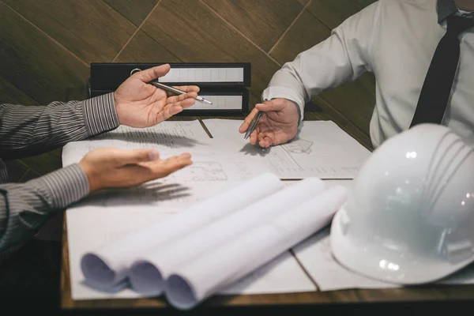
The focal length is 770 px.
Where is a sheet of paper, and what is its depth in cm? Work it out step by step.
Pixel: (134, 220)
Edges: (68, 236), (312, 284)
Size in pixels = sqrt((312 - 68)**2 + (284 - 236)**2) = 249 px
Real size ~ 34.6 cm
Depth = focal length * real size / size in pixels = 770 * 34.6 / 249 = 107.0 cm
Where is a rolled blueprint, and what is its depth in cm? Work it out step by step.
Pixel: (171, 228)
Edges: (84, 274), (276, 176)
Size in pixels = sqrt((276 - 84)**2 + (274 - 176)**2) = 216 px
Real size ~ 29.1 cm
Depth = focal length * real size / size in pixels = 770 * 29.1 / 216 = 103.7 cm
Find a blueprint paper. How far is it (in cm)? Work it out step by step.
Pixel: (300, 150)
Edges: (210, 133), (365, 159)
Size in pixels = sqrt((365 - 210)**2 + (159 - 133)**2) = 157 px
Real size ~ 29.8 cm
Depth = focal length * real size / size in pixels = 770 * 29.8 / 157 = 146.2 cm
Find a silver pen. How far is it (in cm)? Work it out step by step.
Pixel: (178, 92)
Edges: (150, 82), (212, 103)
Size in pixels = sqrt((212 - 150)**2 + (103 - 82)**2) = 65 px
Real size ~ 12.7 cm
Depth = focal length * real size / size in pixels = 770 * 12.7 / 65 = 150.4 cm
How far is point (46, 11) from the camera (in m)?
1.782
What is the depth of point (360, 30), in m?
1.688
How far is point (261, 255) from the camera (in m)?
1.034
